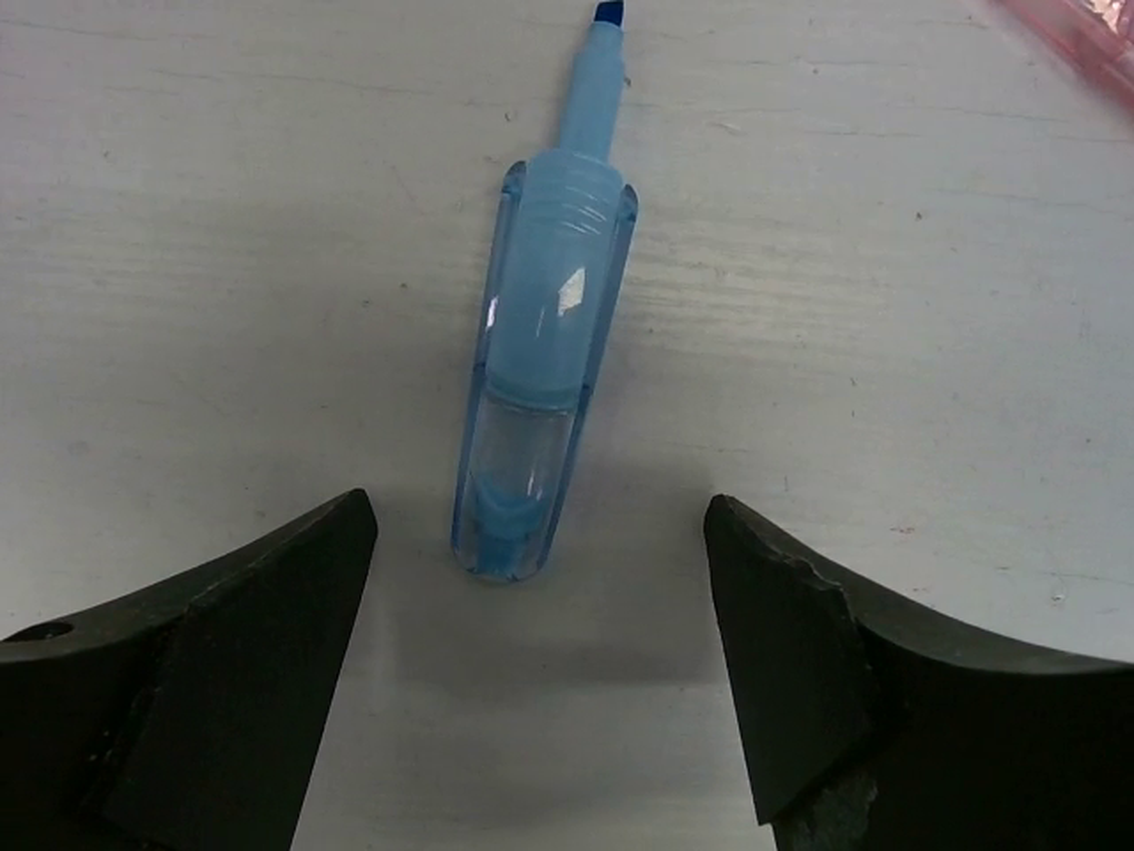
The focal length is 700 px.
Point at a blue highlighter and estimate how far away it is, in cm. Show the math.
Position in the image: (569, 208)
Edges: (487, 278), (615, 301)
Apparent size = √((615 - 487)² + (301 - 278)²) = 130 px
Actual size ≈ 2.6 cm
Depth = focal length × actual size / apparent size = 700 × 2.6 / 130 = 14.0 cm
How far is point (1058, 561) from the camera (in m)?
0.157
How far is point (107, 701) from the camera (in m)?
0.064
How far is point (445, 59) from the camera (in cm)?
13.9
